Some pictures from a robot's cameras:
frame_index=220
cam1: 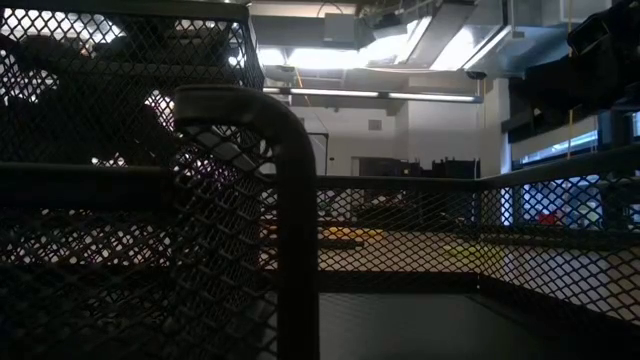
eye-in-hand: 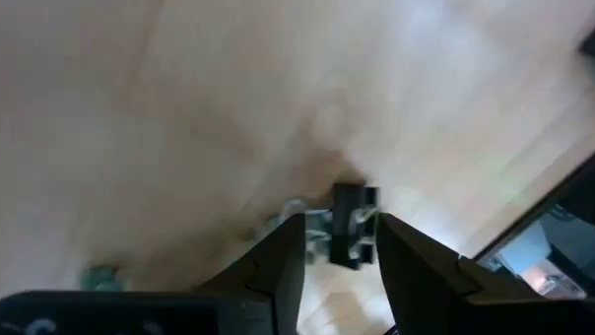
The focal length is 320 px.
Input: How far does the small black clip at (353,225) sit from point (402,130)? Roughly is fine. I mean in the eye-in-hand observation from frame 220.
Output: Just about 43 mm.
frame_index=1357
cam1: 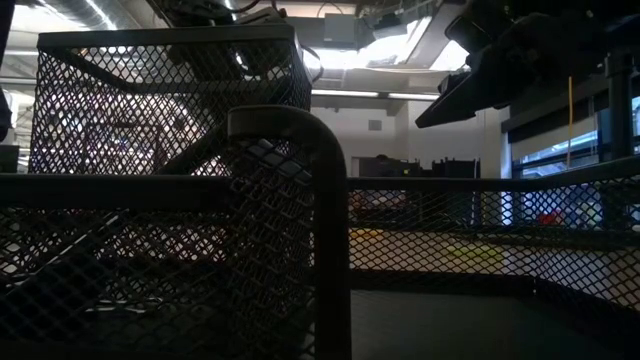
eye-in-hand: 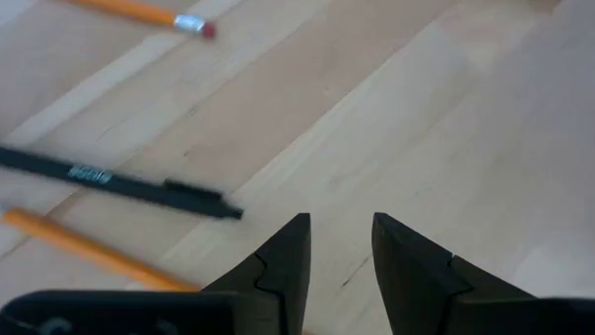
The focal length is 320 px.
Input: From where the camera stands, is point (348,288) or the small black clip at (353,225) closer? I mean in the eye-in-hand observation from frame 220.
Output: It's the small black clip at (353,225).
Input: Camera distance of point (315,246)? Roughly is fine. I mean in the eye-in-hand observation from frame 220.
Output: It's 132 mm away.
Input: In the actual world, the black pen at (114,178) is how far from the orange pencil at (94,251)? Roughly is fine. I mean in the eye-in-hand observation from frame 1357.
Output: roughly 35 mm
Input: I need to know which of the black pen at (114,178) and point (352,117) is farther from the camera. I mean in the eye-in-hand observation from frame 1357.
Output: Point (352,117) is more distant.
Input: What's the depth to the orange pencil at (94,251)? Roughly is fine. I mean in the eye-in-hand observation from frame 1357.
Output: Approximately 147 mm.
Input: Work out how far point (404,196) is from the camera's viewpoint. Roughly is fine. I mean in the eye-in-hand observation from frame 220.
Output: Maybe 163 mm.
